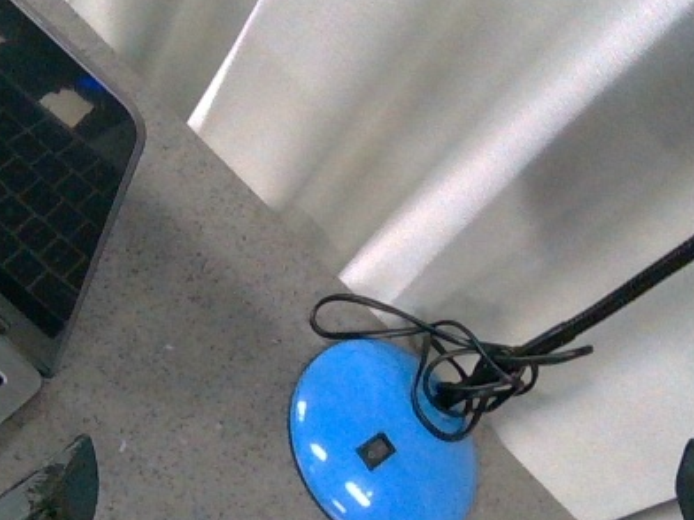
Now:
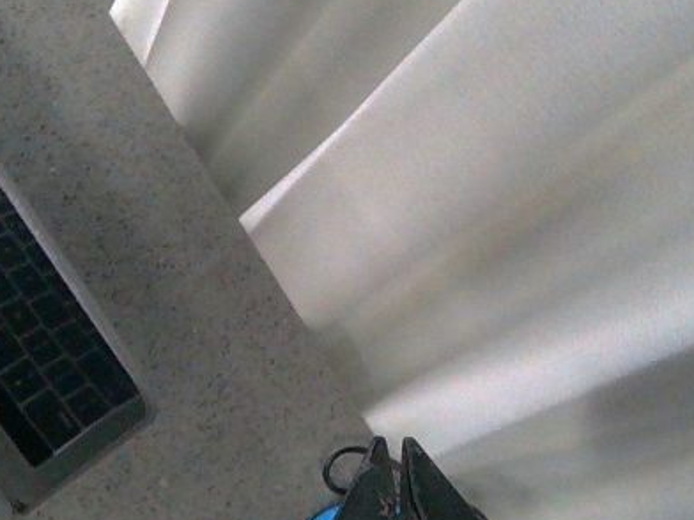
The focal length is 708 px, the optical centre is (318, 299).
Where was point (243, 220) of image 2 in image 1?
[191, 121]
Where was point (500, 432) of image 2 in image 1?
[456, 244]
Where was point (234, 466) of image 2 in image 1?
[229, 326]
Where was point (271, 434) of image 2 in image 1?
[257, 297]
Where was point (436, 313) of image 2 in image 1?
[382, 166]
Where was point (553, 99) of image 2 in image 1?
out of view
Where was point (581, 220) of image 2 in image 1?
[486, 36]
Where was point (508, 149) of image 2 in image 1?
out of view
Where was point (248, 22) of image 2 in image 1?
out of view
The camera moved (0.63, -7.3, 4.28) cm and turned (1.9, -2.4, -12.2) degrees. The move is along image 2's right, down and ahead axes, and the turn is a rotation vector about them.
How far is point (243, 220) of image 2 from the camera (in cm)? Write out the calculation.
In image 1: (191, 121)
Lens distortion: small
With the camera's turn undone = (191, 121) rotated by (-1.9, 2.4, 12.2) degrees = (259, 127)
Parallax in y = 127 - 220 = -93 px
Pixels from centre = 127 - 299 = -172 px
Depth = (focal length * move down - pixels from centre * move ahead) / parallax = (708 * (-7.3) - (-172) * 4.28) / (-93) = (-5168.4 - (-736.16)) / (-93) = -4432.24 / (-93) = 47.7 cm
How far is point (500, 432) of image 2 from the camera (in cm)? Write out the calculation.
In image 1: (456, 244)
Lens distortion: small
With the camera's turn undone = (456, 244) rotated by (-1.9, 2.4, 12.2) degrees = (493, 301)
Parallax in y = 301 - 432 = -131 px
Pixels from centre = 301 - 299 = 2 px
Depth = (focal length * move down - pixels from centre * move ahead) / parallax = (708 * (-7.3) - 2 * 4.28) / (-131) = (-5168.4 - 8.56) / (-131) = -5176.96 / (-131) = 39.5 cm
